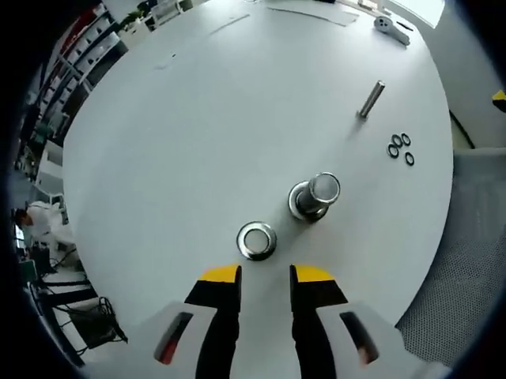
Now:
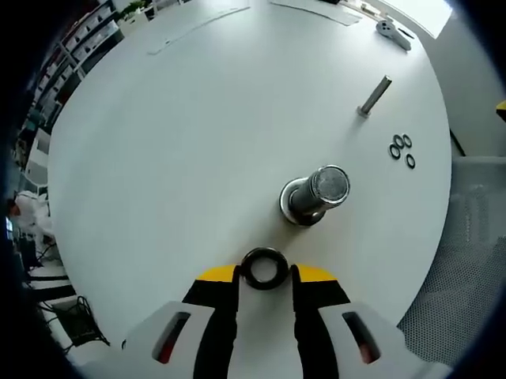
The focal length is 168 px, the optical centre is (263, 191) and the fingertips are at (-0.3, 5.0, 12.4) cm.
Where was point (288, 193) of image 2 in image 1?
[295, 194]
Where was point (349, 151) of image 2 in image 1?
[348, 154]
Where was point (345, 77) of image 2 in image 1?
[343, 82]
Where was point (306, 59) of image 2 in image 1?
[305, 66]
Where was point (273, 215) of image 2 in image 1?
[281, 214]
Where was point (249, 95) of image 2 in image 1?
[254, 105]
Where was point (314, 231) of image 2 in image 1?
[318, 227]
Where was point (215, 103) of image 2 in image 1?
[223, 115]
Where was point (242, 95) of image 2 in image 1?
[247, 105]
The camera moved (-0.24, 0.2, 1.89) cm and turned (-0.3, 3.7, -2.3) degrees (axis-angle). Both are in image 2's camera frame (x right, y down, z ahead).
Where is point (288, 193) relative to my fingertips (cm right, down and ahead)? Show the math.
Match in image 1: (295, 194)
Lens distortion: small
With the camera's turn undone = (295, 194) rotated by (0.3, -3.7, 2.3) degrees = (284, 194)
Parallax in x = 284 - 288 = -4 px, too small to triangulate
Depth ~ 13.1 cm
Right of the camera = (x - centre x) * depth / focal length = (288 - 263) * 13.1 / 168 = 1.9 cm
Down from the camera = (y - centre y) * depth / focal length = (193 - 191) * 13.1 / 168 = 0.2 cm
From the fingertips = (right, down, depth) - fingertips = (1.9, 0.2, 13.1) - (-0.3, 5.0, 12.4) = (2.2, -4.8, 0.7) cm
Between the fingers? no
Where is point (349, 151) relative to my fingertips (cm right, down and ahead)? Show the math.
Match in image 1: (348, 154)
Lens distortion: noticeable, but triangulation still works here
With the camera's turn undone = (348, 154) rotated by (0.3, -3.7, 2.3) degrees = (336, 157)
Parallax in x = 336 - 349 = -13 px
Pixels from centre = 336 - 263 = 73 px
Depth = (focal length * move right - pixels from centre * move ahead) / parallax = (168 * (-0.24) - 73 * 1.89) / (-13) = (-40.32 - 137.97) / (-13) = -178.29 / (-13) = 13.7 cm
Right of the camera ~ 7.8 cm
Down from the camera ~ -3.7 cm
From the fingertips = (right, down, depth) - fingertips = (7.8, -3.7, 13.7) - (-0.3, 5.0, 12.4) = (8.1, -8.7, 1.3) cm
Between the fingers? no
